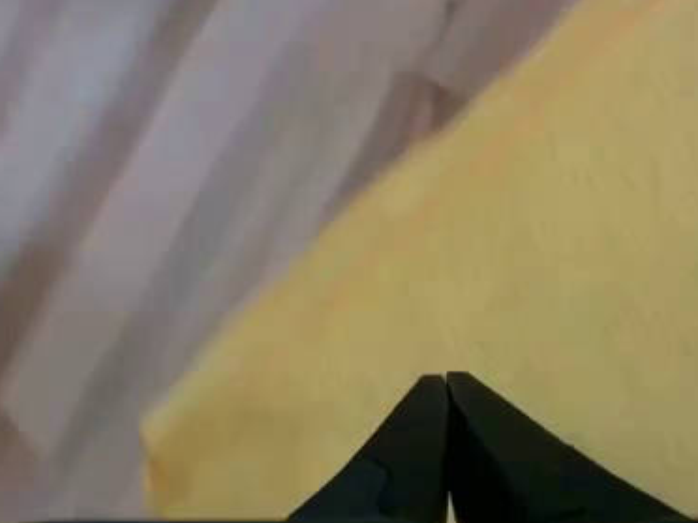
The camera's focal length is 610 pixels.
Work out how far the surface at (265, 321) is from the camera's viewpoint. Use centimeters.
19.1 cm
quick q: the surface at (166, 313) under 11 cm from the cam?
No
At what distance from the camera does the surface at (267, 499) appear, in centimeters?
17.3 cm
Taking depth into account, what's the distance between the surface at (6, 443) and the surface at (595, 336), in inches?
8.7 in
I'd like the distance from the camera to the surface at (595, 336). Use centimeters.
14.1 cm
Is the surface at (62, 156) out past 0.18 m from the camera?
Yes
